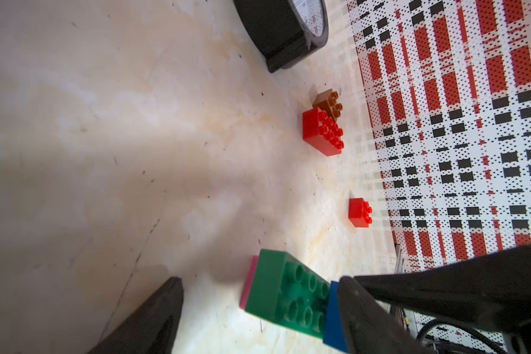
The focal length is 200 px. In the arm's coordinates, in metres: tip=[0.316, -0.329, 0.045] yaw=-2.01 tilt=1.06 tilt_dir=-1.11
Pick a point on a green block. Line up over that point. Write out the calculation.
Green block: at (282, 291)
Spot straight below the gripper: (216, 278)
Error right in the image ≈ 0.013 m
Error up in the image ≈ -0.004 m
Image right, in the arm's axes = (cos(yaw), sin(yaw)) = (cos(-2.01), sin(-2.01)) = (-0.425, -0.905)
Image up, in the arm's axes = (-sin(yaw), cos(yaw)) = (0.905, -0.425)
Move = error right × image right + error up × image up = 0.013 × (-0.425, -0.905) + (-0.004) × (0.905, -0.425) = (-0.009, -0.010) m
Goal = tip + move = (0.316, -0.329) + (-0.009, -0.010) = (0.307, -0.339) m
Distance to move = √((-0.009)² + (-0.010)²) = 0.013 m
Lined up already (within 0.02 m)? 0.013 < 0.02, so yes
